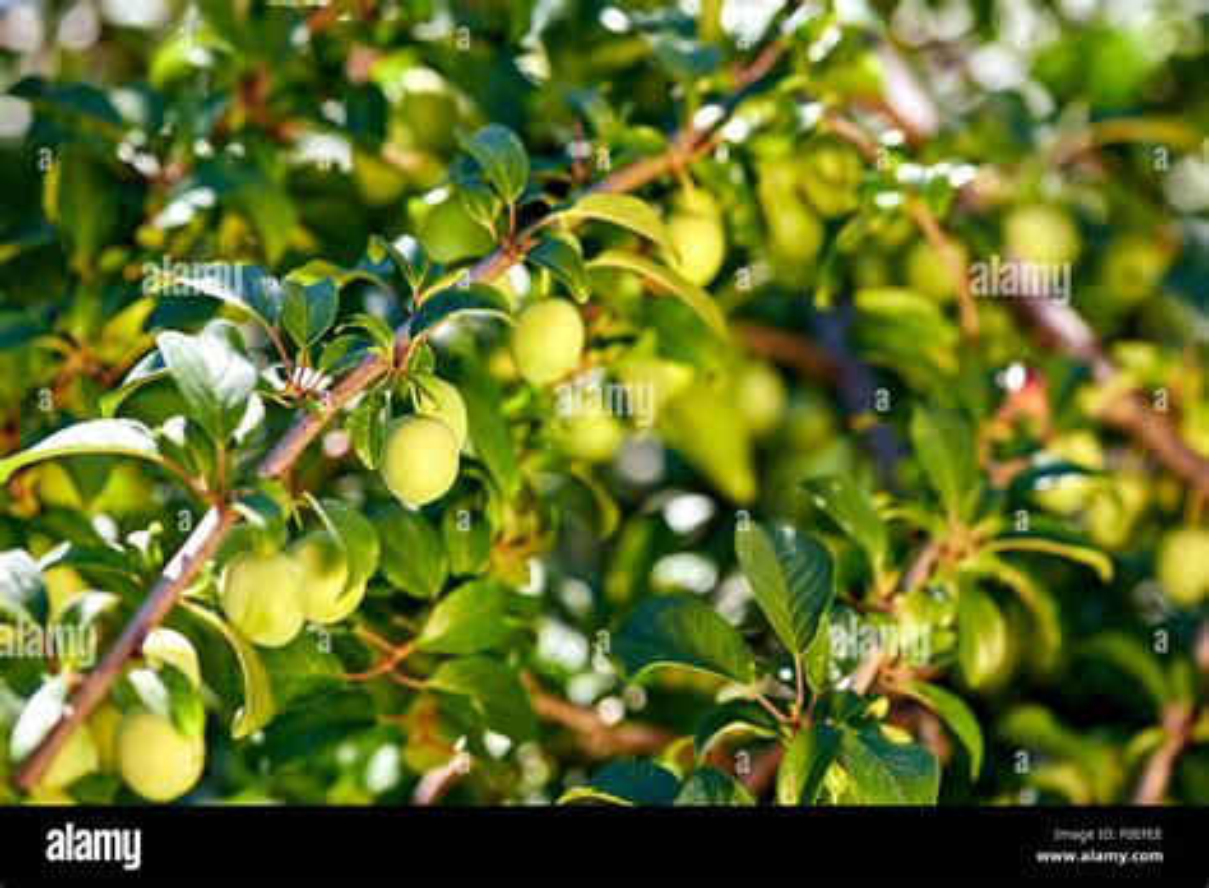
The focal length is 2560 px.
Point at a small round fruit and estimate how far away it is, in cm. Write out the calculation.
Location: (159, 756)
Endpoints: (121, 725), (192, 787)
Size in the image = √((192 − 121)² + (787 − 725)²) = 94 px
Physical size ≈ 3.1 cm
Distance = focal length × physical size ÷ size in the image = 2560 × 3.1 ÷ 94 = 84.4 cm
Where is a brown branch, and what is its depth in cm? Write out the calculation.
Location: (304, 432)
Endpoints: (14, 777), (779, 42)
Size in the image = √((779 − 14)² + (777 − 42)²) = 1061 px
Physical size ≈ 31.6 cm
Distance = focal length × physical size ÷ size in the image = 2560 × 31.6 ÷ 1061 = 76.2 cm
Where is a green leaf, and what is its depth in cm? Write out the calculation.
Location: (682, 639)
Endpoints: (618, 629), (751, 651)
Size in the image = √((751 − 618)² + (651 − 629)²) = 135 px
Physical size ≈ 4.3 cm
Distance = focal length × physical size ÷ size in the image = 2560 × 4.3 ÷ 135 = 81.5 cm
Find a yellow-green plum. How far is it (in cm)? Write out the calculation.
Location: (263, 598)
Endpoints: (243, 552), (286, 644)
Size in the image = √((286 − 243)² + (644 − 552)²) = 102 px
Physical size ≈ 3.0 cm
Distance = focal length × physical size ÷ size in the image = 2560 × 3.0 ÷ 102 = 75.3 cm
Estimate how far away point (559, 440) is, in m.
0.936
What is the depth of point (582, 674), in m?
1.024
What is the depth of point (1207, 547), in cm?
110.2
